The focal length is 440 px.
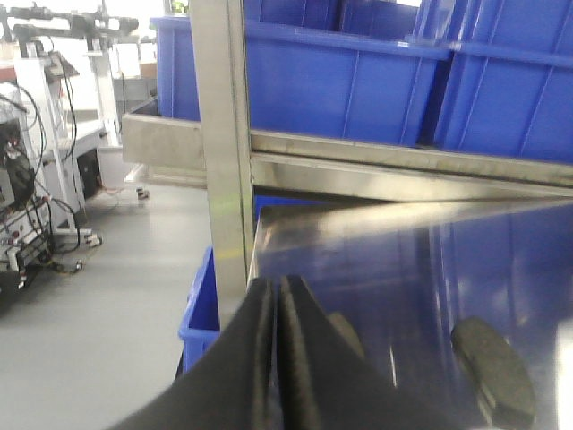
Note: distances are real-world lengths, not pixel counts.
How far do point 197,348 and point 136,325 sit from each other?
93.6 centimetres

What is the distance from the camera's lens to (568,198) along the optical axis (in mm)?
662

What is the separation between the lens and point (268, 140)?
0.668 m

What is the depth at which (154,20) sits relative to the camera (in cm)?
65.7

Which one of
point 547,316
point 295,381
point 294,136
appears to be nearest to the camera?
point 295,381

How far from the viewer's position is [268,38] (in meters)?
0.697

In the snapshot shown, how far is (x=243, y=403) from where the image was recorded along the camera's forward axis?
64mm

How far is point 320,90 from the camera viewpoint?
2.397 ft

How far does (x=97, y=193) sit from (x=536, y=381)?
111.78 inches

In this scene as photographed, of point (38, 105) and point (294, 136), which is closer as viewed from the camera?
point (294, 136)

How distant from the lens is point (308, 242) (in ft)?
1.762

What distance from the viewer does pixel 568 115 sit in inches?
27.37

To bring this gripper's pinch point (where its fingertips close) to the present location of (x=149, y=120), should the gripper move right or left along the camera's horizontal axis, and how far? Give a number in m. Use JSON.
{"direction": "left", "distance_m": 0.185}

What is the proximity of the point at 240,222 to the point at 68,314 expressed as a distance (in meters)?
1.378

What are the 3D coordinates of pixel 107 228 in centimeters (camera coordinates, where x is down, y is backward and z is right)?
(16.9, -244.8, -92.1)

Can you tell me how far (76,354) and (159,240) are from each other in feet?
2.790

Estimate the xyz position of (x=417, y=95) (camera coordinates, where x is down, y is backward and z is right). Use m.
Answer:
(-0.169, -0.729, 0.233)

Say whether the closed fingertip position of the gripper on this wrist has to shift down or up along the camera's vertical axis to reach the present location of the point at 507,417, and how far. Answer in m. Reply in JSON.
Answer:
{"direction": "down", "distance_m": 0.112}

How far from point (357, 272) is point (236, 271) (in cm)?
26.7

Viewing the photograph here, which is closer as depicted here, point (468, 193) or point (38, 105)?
point (468, 193)

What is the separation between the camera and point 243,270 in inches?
27.14

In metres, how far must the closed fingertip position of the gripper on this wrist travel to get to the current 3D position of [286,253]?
0.397

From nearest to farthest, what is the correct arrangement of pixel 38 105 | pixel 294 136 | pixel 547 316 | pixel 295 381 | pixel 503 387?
pixel 295 381, pixel 503 387, pixel 547 316, pixel 294 136, pixel 38 105

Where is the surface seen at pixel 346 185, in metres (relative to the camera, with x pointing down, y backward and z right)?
(-0.018, -0.651, 0.105)

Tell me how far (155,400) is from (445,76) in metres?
0.748

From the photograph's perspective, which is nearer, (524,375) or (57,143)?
(524,375)

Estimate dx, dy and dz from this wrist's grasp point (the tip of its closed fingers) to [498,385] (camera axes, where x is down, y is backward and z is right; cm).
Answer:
(10.0, -19.0, 15.4)
